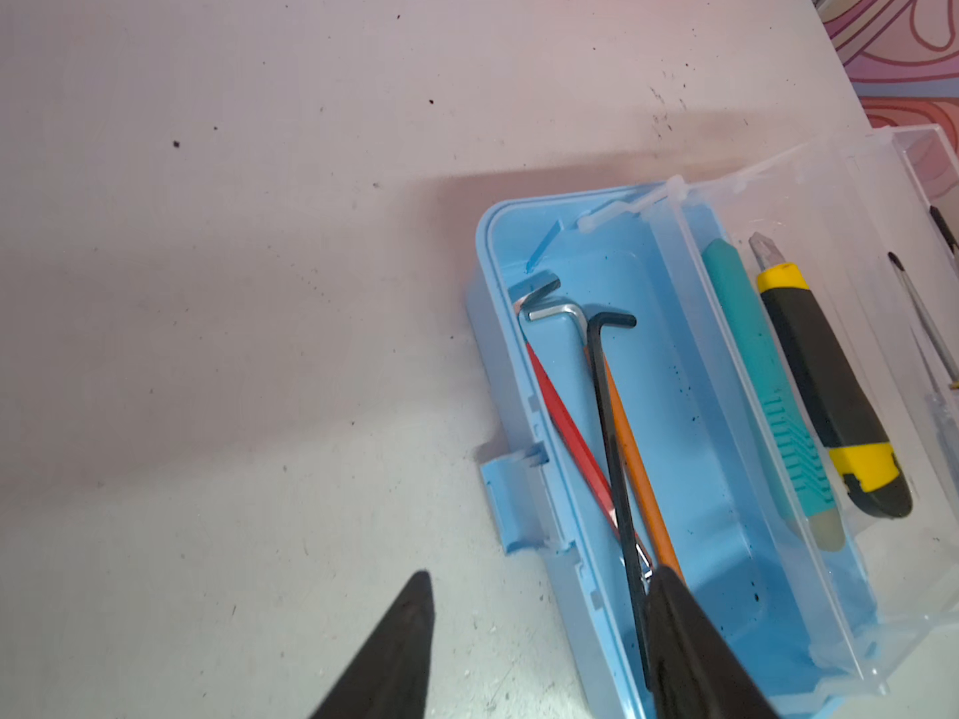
Suppose the image is cut in two down the middle and only the right piece is saved. Is the part of the light-blue tool kit box at pixel <821, 619> in the saved piece?
yes

To move the light-blue tool kit box at pixel <821, 619> toward the middle of the image, do I slide it left or right?
left

